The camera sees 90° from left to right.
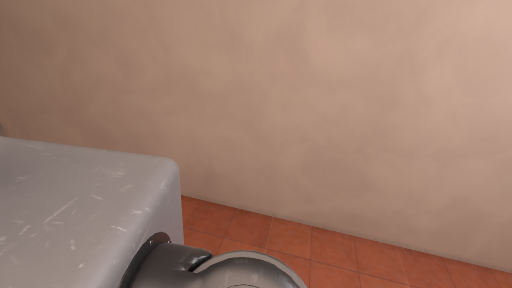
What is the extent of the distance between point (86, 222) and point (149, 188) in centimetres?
5.0

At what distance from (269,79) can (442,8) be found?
0.862 meters

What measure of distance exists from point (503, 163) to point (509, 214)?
0.378 m

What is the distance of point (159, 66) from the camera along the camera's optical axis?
1597 mm

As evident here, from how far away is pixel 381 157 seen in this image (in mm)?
1551

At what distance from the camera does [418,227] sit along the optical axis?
1726mm

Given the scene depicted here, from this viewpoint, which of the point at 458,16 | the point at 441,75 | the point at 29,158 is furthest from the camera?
the point at 441,75

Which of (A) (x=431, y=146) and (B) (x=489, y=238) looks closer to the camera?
(A) (x=431, y=146)

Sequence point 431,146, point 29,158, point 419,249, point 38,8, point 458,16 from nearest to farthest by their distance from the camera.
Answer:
point 29,158 → point 458,16 → point 431,146 → point 38,8 → point 419,249

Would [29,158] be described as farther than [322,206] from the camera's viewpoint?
No

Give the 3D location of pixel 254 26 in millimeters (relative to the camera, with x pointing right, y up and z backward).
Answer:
(-8, 626, -1365)

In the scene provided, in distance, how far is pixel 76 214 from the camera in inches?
7.18

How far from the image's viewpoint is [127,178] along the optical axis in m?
0.221

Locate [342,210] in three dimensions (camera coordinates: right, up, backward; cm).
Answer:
(60.8, -46.7, -180.0)

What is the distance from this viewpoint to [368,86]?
4.522 ft

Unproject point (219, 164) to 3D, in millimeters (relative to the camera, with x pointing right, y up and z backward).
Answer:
(-264, -148, -1853)

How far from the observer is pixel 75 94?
184.8 cm

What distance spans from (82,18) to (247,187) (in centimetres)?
151.1

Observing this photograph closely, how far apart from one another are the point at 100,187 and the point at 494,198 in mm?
2035

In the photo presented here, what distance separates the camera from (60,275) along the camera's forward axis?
14.4 cm

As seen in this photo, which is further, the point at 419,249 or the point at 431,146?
the point at 419,249

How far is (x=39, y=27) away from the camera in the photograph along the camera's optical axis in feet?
5.438

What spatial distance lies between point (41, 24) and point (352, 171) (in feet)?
7.237
